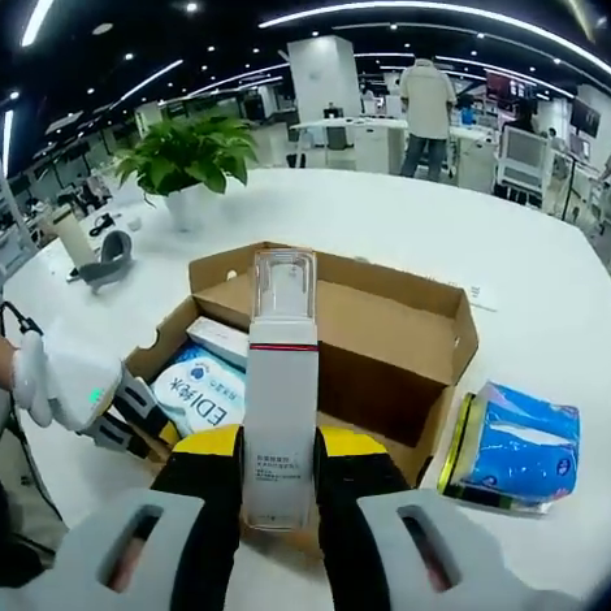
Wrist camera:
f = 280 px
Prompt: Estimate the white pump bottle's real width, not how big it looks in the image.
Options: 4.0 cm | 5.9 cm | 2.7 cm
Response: 2.7 cm

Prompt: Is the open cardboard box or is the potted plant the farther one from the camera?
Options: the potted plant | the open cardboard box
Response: the potted plant

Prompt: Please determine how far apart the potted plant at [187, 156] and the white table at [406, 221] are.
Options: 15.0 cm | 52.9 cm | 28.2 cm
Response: 52.9 cm

